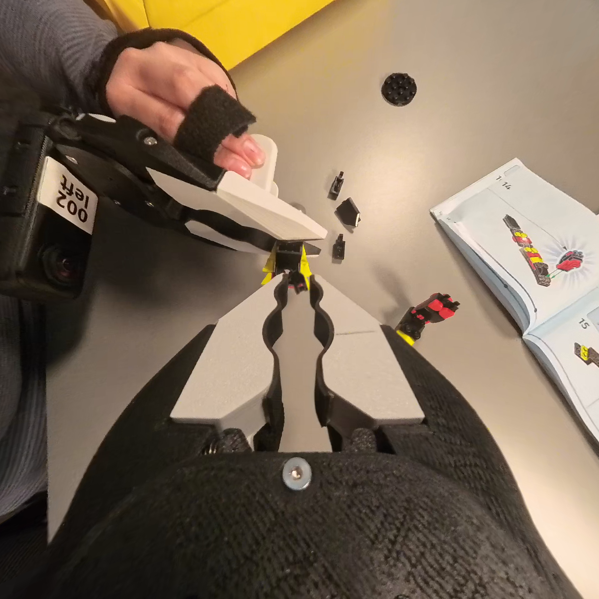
> In this picture, how far from the camera is the spot at (372, 172)? Reply in plain English.
Maybe 0.230 metres.
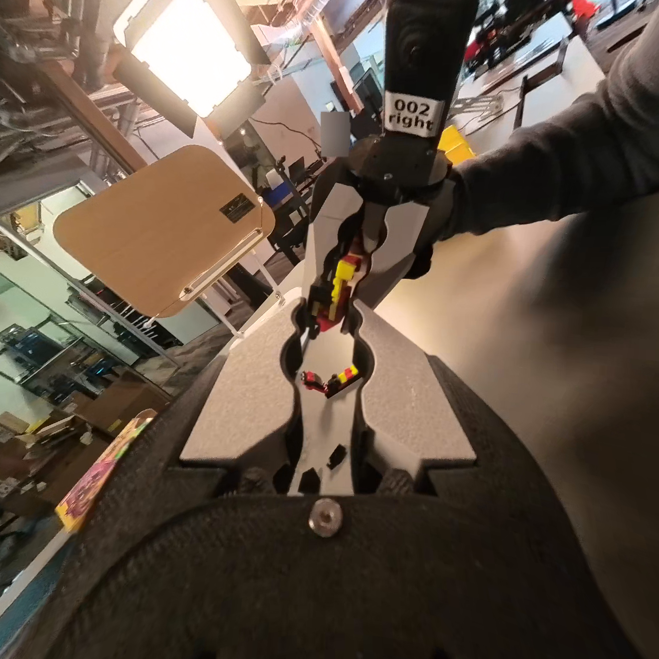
> In this picture, how far from the camera is the spot at (16, 223)? Reply in plain English.
Maybe 3.979 metres.
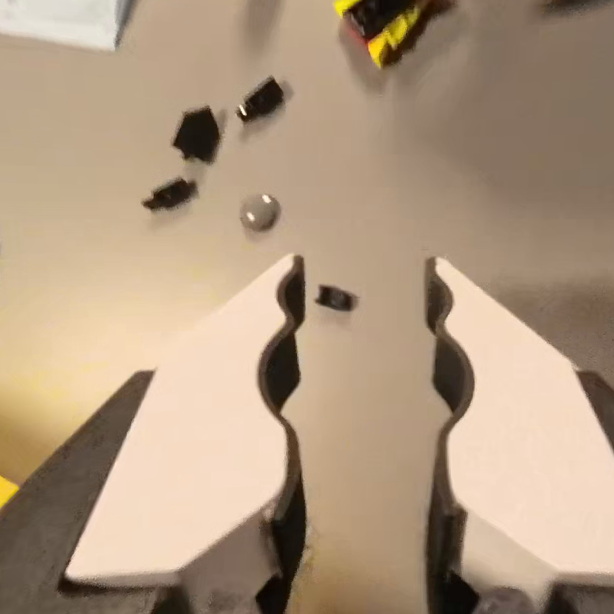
> In this picture, how far from the camera is the spot at (510, 236)? Reply in plain English.
Maybe 0.186 metres.
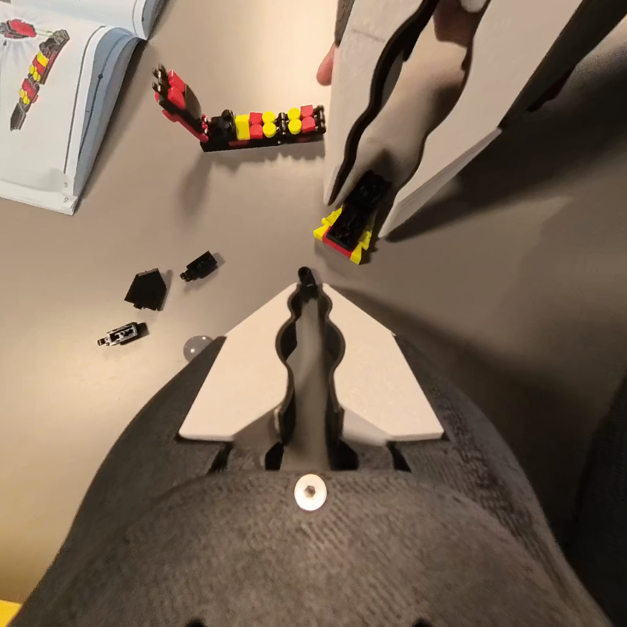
> In this picture, how far from the camera is the spot at (344, 135)? Reply in plain English.
Maybe 0.123 metres.
